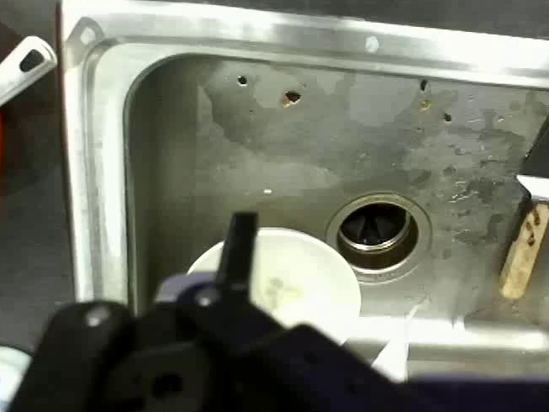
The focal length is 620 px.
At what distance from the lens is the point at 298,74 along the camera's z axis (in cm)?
55.3

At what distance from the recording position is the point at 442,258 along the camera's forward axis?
66.7cm

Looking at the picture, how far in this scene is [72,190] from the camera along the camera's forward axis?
462mm

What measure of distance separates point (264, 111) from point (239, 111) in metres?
0.023

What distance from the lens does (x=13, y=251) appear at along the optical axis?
1.635ft

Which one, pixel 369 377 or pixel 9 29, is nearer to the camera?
pixel 369 377

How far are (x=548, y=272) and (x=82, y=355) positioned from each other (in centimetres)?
66.1

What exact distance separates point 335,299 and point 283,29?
308 mm

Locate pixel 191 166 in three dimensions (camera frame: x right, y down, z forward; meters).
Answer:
(-0.079, -0.039, 0.600)

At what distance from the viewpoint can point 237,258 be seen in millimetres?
132

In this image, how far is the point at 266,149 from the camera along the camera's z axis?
593 mm

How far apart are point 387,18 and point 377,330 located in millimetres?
402

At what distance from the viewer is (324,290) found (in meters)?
0.622

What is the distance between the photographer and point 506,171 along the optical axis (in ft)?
1.989

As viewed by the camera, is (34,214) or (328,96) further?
(328,96)

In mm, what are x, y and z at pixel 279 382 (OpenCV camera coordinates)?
(1, 25, 88)

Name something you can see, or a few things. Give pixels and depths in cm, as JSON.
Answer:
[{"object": "spatula", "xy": [526, 251], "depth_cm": 63.4}, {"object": "steel sink", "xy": [367, 36], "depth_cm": 39.9}, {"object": "white bowl", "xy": [317, 277], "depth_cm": 61.6}]

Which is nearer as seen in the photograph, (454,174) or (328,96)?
(328,96)
